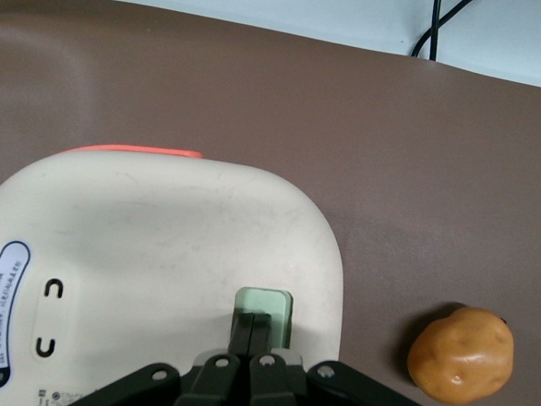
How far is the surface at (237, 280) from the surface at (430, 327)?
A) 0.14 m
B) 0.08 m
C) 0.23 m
C

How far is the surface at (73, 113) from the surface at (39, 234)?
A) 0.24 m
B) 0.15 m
A

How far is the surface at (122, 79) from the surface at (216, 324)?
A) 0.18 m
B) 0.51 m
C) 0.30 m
C

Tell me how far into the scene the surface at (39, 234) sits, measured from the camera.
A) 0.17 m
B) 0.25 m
A

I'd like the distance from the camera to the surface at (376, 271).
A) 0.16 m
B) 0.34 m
B

